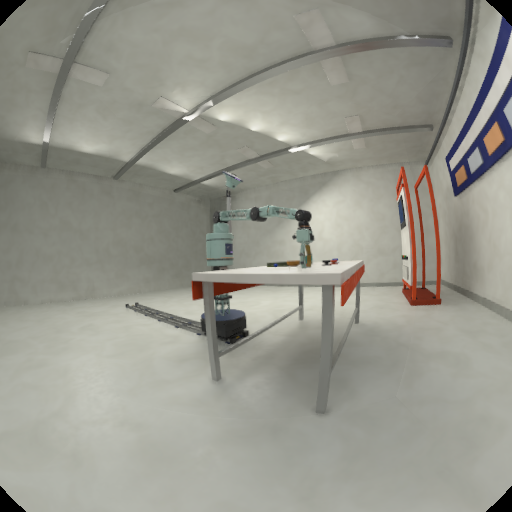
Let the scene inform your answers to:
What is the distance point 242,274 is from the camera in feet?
3.490

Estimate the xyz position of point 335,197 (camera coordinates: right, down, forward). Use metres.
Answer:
(2.237, -1.646, 5.387)

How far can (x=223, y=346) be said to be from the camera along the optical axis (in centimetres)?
190.5

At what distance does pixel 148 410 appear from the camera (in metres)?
0.848

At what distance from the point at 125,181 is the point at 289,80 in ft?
16.873

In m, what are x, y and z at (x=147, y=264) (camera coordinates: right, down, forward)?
(-3.255, 0.255, 5.638)

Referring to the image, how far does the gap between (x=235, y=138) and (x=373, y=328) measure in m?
4.031

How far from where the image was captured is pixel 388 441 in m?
0.523

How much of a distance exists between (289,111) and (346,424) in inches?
154.08

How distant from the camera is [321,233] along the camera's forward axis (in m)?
5.645

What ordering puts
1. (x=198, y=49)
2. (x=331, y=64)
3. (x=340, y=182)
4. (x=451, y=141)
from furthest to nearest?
(x=340, y=182), (x=451, y=141), (x=331, y=64), (x=198, y=49)

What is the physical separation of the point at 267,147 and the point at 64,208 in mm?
5171

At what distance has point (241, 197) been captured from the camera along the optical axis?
715.1cm

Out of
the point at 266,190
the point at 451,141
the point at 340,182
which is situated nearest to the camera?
the point at 451,141

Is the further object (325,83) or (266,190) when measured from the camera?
(266,190)

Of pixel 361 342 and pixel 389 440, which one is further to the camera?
pixel 361 342

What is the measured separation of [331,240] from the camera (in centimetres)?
549.1

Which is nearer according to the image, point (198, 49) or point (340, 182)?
point (198, 49)

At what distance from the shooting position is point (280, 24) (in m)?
1.181

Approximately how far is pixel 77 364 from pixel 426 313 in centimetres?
398.9

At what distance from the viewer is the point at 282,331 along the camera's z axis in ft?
7.498

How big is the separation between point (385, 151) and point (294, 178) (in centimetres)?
290.8

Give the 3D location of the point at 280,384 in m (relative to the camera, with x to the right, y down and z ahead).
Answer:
(0.165, 0.864, 1.204)
